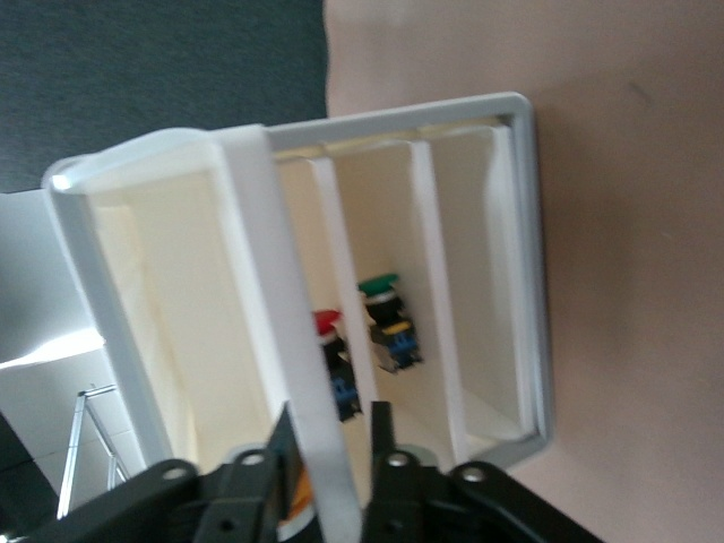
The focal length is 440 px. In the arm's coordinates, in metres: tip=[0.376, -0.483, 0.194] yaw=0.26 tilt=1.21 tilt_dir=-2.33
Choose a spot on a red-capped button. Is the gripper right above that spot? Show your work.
Red-capped button: pixel (326, 328)
Spot straight below the gripper: (688, 301)
Gap right in the image ≈ -0.131 m
Gap up in the image ≈ -0.060 m
Image right, in the arm's axes = (cos(yaw), sin(yaw)) = (cos(0.26), sin(0.26)) = (0.966, 0.257)
Image up, in the arm's axes = (-sin(yaw), cos(yaw)) = (-0.257, 0.966)
Move = gap right * image right + gap up * image up = -0.131 * (0.966, 0.257) + (-0.060) * (-0.257, 0.966) = (-0.111, -0.092) m
Target = tip + move = (0.376, -0.483) + (-0.111, -0.092) = (0.265, -0.575) m
Length of the move = sqrt((-0.111)^2 + (-0.092)^2) = 0.144 m
Lined up (within 0.02 m)? 0.144 >= 0.02, so no
